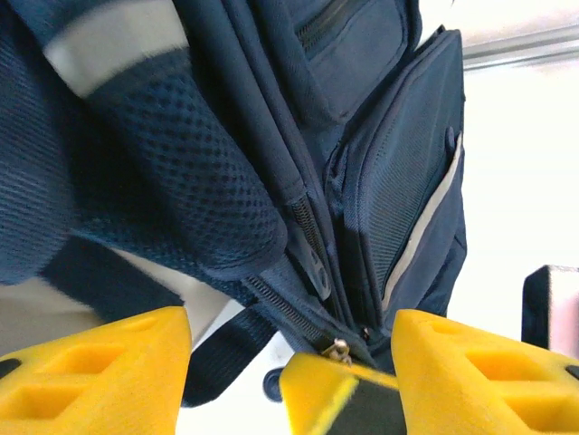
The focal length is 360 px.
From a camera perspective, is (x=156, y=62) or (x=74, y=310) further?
(x=74, y=310)

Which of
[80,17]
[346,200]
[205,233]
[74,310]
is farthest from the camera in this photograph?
[346,200]

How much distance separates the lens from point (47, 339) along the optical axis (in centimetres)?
11.3

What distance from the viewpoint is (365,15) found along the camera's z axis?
16.4 centimetres

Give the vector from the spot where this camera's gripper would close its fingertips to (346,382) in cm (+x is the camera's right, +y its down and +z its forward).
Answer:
(1.9, 2.8, 2.7)

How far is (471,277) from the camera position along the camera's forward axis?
55.1cm

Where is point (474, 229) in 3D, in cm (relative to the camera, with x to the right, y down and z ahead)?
(29.6, 2.2, 56.0)

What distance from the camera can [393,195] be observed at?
201mm

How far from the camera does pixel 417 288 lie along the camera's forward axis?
24.6cm

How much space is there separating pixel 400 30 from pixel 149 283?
0.182 m

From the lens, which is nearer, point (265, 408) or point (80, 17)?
point (80, 17)

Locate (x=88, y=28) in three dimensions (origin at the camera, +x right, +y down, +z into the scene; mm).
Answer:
(-38, -36, 67)

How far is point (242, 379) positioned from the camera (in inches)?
8.23

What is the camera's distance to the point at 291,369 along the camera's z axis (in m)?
0.149

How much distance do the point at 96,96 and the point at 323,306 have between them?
0.111 meters

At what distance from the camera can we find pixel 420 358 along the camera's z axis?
0.077 metres

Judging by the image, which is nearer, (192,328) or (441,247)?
(192,328)

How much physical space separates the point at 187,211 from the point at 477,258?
0.568 meters

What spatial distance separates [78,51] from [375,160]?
0.134 m

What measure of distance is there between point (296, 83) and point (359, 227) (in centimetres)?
7.4

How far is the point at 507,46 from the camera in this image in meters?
0.554

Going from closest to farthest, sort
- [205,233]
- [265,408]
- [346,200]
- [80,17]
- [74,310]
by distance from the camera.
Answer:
[80,17], [205,233], [74,310], [346,200], [265,408]

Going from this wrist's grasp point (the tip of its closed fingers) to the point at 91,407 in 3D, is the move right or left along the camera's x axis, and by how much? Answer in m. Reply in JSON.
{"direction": "left", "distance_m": 0.030}

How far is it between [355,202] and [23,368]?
0.432 feet

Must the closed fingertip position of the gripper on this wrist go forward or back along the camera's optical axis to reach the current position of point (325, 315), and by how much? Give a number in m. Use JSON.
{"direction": "forward", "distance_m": 0.049}

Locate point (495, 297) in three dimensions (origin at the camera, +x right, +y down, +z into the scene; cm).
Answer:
(31.3, 12.3, 53.0)

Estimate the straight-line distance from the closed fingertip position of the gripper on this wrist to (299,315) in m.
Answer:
0.042
